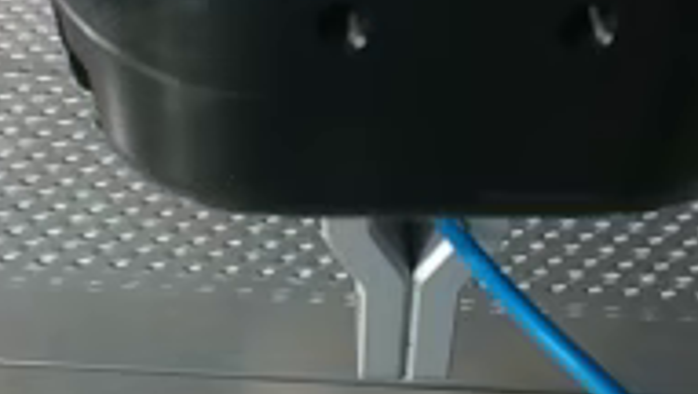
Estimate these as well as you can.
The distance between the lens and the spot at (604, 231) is 64.3 centimeters.
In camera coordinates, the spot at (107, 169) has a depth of 64.8 centimeters.
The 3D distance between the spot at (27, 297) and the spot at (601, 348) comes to 30.2 centimeters.
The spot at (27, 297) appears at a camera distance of 57.5 centimeters.
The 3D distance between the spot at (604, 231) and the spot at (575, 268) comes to 3.6 centimeters.
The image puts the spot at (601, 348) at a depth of 58.1 centimeters.
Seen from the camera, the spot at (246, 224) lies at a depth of 62.6 centimeters.
